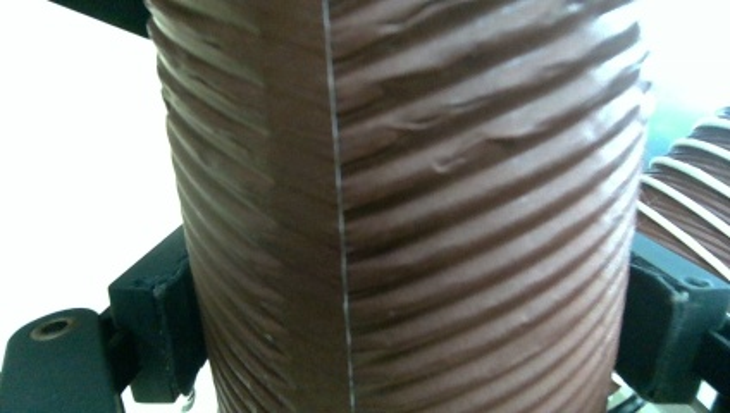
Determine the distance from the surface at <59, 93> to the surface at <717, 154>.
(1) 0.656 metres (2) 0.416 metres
(2)
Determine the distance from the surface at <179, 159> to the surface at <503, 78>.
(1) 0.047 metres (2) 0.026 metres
(1)
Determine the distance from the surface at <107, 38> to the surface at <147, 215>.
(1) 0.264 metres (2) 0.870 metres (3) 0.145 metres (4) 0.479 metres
(1)
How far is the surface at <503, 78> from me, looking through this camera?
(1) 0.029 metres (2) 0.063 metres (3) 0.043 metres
(3)
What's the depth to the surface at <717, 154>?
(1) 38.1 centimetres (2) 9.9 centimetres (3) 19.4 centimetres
(3)
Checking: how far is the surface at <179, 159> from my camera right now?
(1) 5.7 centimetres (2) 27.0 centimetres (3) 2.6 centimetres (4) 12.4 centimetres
(1)
